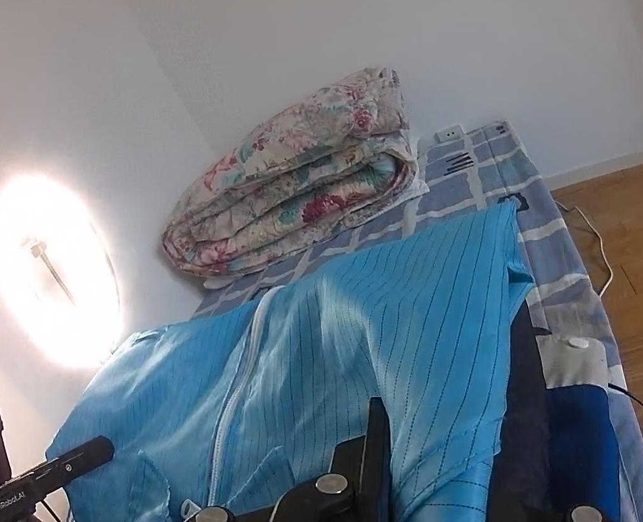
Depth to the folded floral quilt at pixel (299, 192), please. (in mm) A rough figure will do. 911 mm.
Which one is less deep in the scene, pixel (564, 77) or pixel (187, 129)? Pixel (564, 77).
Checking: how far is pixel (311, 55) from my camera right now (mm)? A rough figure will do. 1172 mm.
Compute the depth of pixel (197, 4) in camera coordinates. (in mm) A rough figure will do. 1147 mm.
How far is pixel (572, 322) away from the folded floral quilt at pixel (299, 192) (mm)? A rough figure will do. 695 mm.
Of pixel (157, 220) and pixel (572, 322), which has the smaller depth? Pixel (572, 322).
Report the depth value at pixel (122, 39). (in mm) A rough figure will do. 1147 mm.
